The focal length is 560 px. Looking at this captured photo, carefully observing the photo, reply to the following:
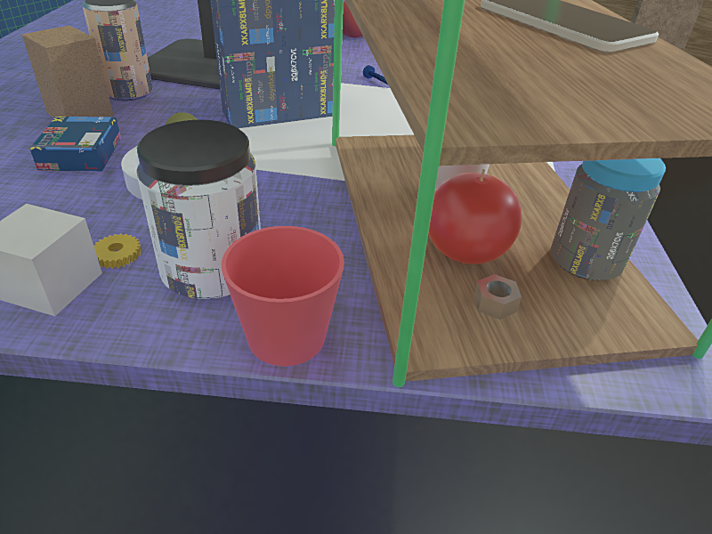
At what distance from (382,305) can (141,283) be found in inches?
8.20

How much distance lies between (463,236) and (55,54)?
52.2cm

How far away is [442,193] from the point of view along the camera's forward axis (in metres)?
0.472

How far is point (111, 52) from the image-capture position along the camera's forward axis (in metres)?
0.723

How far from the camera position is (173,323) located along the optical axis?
0.444m

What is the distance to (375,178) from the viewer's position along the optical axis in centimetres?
61.4

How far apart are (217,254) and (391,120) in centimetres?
40.6

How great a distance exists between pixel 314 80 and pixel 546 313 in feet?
1.429

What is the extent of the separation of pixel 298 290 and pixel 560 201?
0.315m

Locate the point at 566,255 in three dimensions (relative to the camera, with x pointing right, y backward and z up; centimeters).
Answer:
(18.4, -48.7, 1.0)

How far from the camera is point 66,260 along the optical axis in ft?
1.448

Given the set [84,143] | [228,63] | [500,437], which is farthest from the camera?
[500,437]

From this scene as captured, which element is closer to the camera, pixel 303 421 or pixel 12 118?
pixel 12 118

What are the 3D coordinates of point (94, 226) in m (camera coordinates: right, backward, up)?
(-0.253, -0.540, 0.039)

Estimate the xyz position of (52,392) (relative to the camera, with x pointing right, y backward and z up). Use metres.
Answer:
(-0.790, -1.448, -0.325)

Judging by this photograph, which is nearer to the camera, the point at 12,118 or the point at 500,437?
the point at 12,118

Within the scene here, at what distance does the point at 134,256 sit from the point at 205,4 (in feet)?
1.664

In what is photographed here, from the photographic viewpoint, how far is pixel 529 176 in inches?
24.91

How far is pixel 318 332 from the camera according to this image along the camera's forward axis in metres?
0.402

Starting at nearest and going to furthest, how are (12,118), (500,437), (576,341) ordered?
(576,341)
(12,118)
(500,437)

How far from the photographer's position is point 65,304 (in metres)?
0.452

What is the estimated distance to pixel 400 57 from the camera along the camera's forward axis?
39.6cm
